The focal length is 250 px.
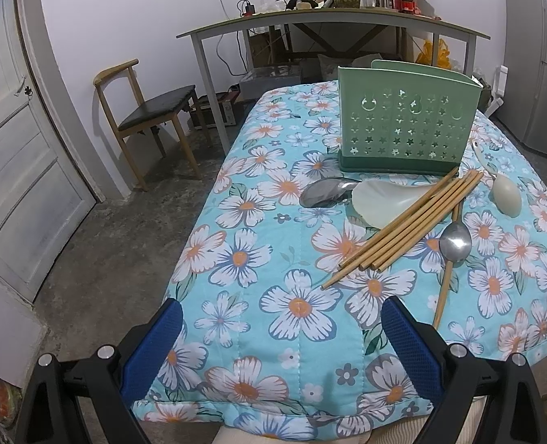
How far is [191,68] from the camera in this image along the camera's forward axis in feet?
5.013

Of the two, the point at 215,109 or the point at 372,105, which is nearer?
the point at 372,105

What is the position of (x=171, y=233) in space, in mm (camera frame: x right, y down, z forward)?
(-435, 44, 1000)

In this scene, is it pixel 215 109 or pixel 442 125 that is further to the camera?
pixel 215 109

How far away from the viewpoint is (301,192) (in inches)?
11.79

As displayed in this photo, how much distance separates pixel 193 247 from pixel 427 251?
246 millimetres

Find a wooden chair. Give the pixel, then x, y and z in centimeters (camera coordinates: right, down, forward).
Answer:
[147,112], at (-59.6, -52.2, 99.1)

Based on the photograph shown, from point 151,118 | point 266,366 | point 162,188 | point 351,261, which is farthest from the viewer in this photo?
point 162,188

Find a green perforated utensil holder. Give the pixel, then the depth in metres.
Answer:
(405, 122), 0.254 metres

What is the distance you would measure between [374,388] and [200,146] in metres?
1.580

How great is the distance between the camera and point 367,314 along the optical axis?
0.182 metres

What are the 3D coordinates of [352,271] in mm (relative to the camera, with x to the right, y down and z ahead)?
(72, 45, 216)

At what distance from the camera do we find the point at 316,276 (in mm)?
218

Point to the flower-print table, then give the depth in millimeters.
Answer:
[265,266], 230 millimeters

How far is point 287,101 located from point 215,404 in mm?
550

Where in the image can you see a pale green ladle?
(506,195)

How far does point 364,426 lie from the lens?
0.142m

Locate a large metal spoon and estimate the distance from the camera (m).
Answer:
[324, 193], 0.283 m

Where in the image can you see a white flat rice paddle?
(378, 205)

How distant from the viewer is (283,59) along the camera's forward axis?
154.5cm

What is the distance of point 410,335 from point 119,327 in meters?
0.951

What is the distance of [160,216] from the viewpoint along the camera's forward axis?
108.8cm

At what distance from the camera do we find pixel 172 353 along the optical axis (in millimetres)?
194
